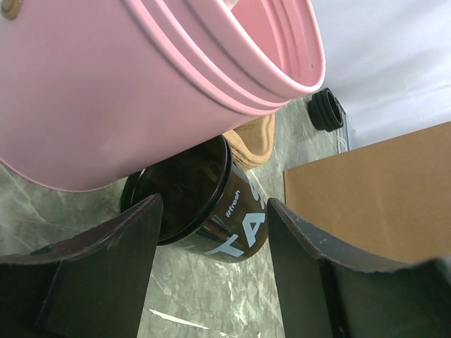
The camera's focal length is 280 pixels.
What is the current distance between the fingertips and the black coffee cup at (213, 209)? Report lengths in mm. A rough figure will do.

about 12 mm

